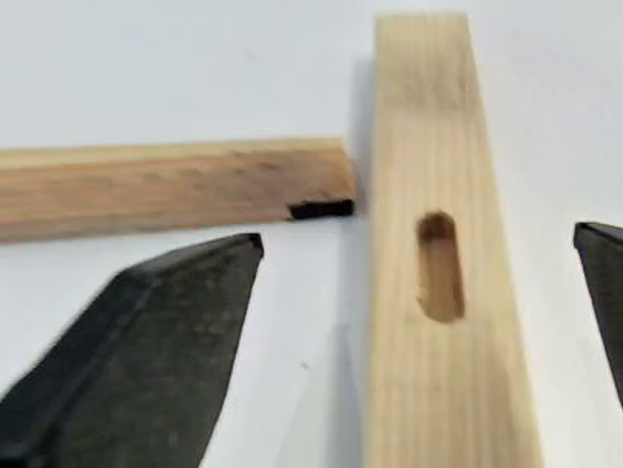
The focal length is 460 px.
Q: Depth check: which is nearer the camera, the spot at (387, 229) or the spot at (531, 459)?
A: the spot at (531, 459)
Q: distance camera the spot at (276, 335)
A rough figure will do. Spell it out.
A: fourteen centimetres
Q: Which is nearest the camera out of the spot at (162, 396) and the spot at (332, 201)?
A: the spot at (162, 396)
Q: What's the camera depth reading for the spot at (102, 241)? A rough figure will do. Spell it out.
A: sixteen centimetres
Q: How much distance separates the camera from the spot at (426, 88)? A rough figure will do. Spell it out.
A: sixteen centimetres
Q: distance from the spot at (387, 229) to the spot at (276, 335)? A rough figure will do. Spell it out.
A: five centimetres
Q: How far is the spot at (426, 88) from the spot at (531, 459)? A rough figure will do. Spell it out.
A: twelve centimetres
